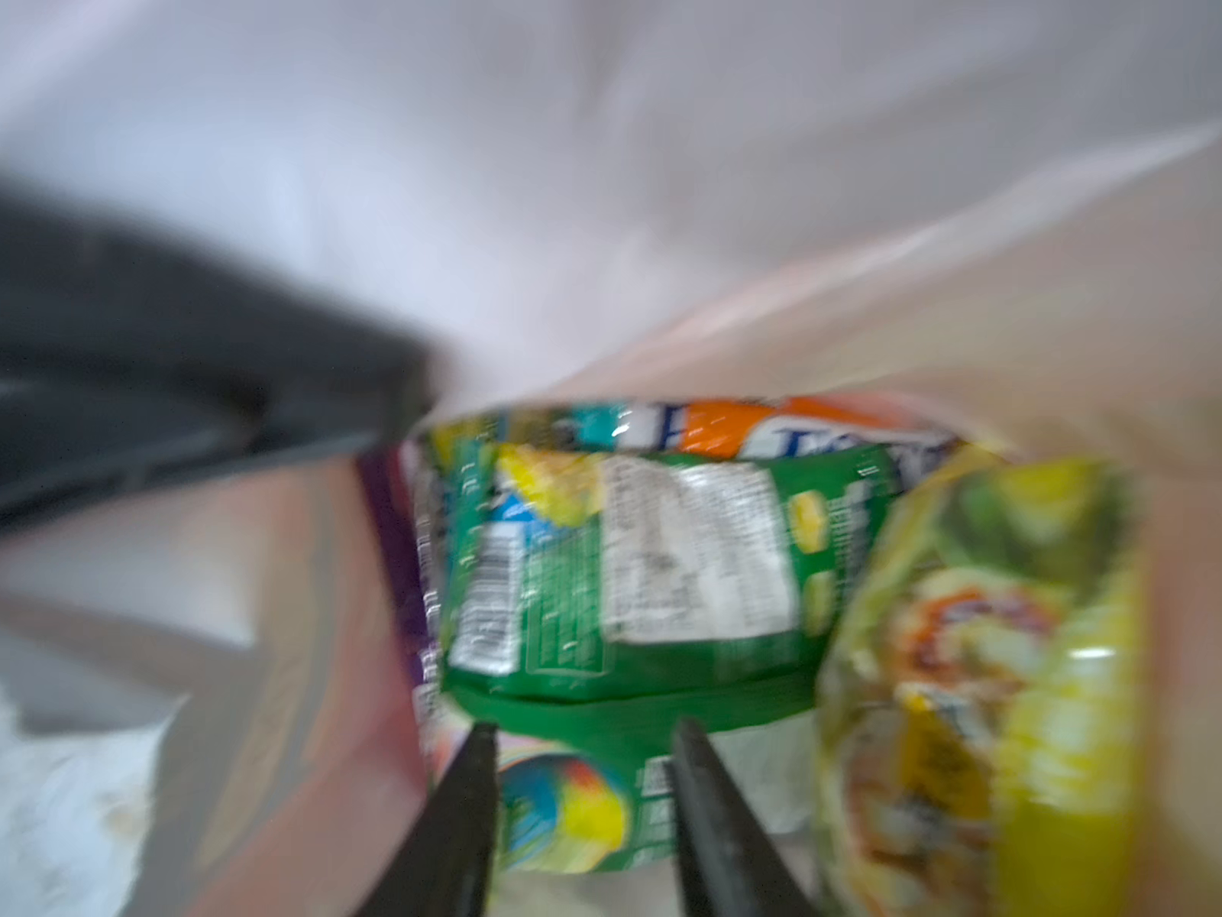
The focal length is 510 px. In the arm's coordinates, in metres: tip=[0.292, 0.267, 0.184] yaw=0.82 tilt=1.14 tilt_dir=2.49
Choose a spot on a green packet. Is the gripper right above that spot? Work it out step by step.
Green packet: at (654, 575)
Going straight down, the gripper lands at: (621, 783)
Error right in the picture ≈ 0.013 m
Error up in the picture ≈ 0.042 m
Picture right, in the arm's axes = (cos(yaw), sin(yaw)) = (cos(0.82), sin(0.82)) = (0.682, 0.731)
Picture up, in the arm's axes = (-sin(yaw), cos(yaw)) = (-0.731, 0.682)
Move = error right × picture right + error up × picture up = 0.013 × (0.682, 0.731) + 0.042 × (-0.731, 0.682) = (-0.022, 0.038) m
Target = tip + move = (0.292, 0.267) + (-0.022, 0.038) = (0.270, 0.305) m
Distance to move = √((-0.022)² + 0.038²) = 0.044 m
Lined up (within 0.02 m)? 0.044 ≥ 0.02, so no
